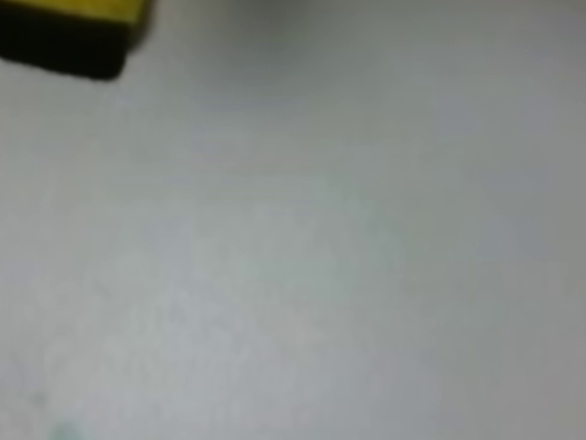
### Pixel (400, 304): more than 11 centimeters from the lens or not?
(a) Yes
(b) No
a

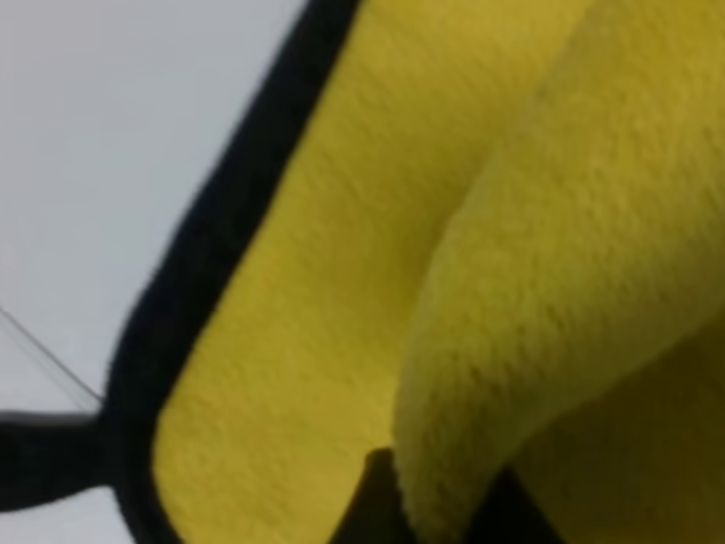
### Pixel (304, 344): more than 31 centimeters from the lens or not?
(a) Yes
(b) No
b

